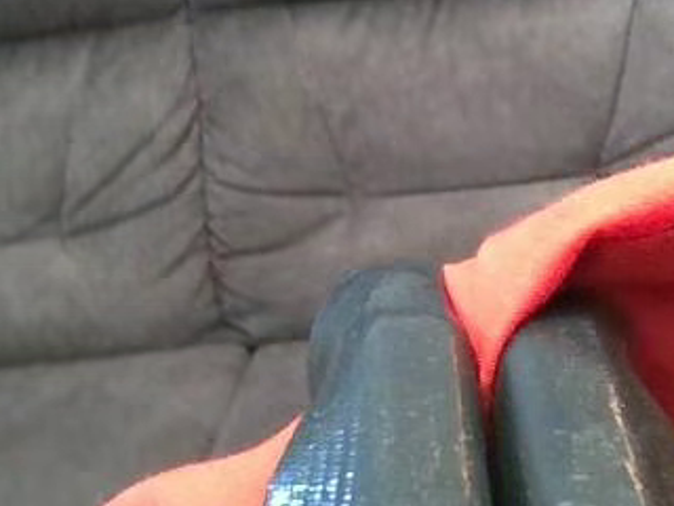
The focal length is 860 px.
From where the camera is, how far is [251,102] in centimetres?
82.0

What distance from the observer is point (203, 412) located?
2.494 ft

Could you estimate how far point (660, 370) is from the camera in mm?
83

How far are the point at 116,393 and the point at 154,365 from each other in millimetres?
50

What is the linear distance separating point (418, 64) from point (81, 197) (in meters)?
0.349

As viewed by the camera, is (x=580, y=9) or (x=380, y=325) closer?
(x=380, y=325)

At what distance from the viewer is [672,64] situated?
740mm

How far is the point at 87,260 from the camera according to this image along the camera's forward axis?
85.6cm

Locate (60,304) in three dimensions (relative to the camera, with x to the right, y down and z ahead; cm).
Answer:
(-26.7, 5.0, 85.7)

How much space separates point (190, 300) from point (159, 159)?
14.2 centimetres

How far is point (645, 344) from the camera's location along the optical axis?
0.268 ft

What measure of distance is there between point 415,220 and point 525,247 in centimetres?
72.5

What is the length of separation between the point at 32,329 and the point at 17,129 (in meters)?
0.194

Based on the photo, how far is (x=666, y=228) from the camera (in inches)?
2.89

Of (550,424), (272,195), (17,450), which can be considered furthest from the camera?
(272,195)

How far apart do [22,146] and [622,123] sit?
0.566m

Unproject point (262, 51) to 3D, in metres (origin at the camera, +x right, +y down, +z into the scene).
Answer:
(-0.069, -0.189, 0.811)

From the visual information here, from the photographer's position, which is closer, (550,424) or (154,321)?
(550,424)

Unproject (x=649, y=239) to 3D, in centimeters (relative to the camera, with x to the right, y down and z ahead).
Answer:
(2.8, -0.1, 7.4)

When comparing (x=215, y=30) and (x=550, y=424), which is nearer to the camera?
(x=550, y=424)

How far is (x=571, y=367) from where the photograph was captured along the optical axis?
0.216 feet

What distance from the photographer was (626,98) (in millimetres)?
754

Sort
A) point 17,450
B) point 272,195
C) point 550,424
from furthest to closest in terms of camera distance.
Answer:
point 272,195 → point 17,450 → point 550,424
